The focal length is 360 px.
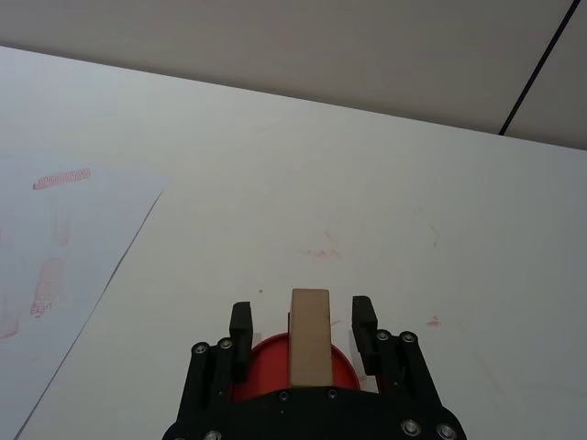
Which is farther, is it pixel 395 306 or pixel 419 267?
pixel 419 267

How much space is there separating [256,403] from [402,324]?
133 mm

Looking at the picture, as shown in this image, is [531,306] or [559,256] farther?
[559,256]

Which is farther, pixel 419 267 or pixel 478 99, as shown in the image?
pixel 478 99

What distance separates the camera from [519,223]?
279mm

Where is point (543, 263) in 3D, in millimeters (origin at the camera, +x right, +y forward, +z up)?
(179, 254, -31)

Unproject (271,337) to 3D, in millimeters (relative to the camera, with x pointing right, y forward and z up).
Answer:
(-11, 189, -61)

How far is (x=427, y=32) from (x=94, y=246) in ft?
1.016

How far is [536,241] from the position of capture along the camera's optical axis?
0.268 meters

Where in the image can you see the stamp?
(310, 335)

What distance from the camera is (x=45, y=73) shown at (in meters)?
0.371

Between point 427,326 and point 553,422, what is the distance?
0.074 metres

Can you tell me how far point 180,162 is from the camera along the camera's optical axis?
0.996 feet

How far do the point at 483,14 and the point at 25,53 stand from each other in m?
0.456

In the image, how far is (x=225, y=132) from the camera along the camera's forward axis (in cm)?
33.1

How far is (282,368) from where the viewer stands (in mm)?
179

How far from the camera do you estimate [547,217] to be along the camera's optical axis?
11.22 inches

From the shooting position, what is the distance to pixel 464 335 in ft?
0.702
